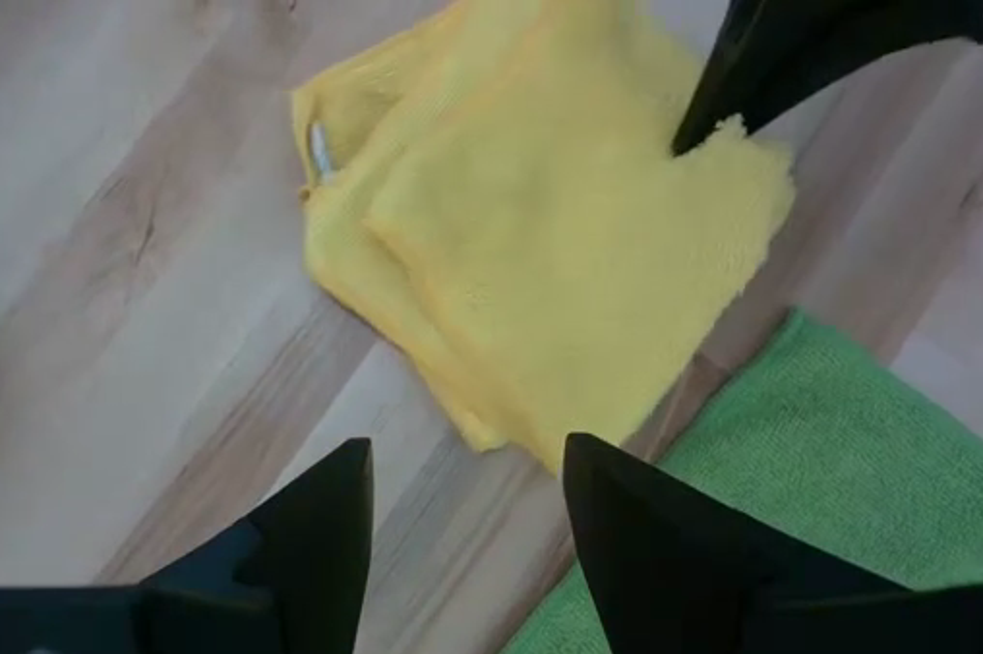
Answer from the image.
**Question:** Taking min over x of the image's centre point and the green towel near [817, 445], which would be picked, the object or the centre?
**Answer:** the centre

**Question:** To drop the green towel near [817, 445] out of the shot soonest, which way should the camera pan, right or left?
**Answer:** left

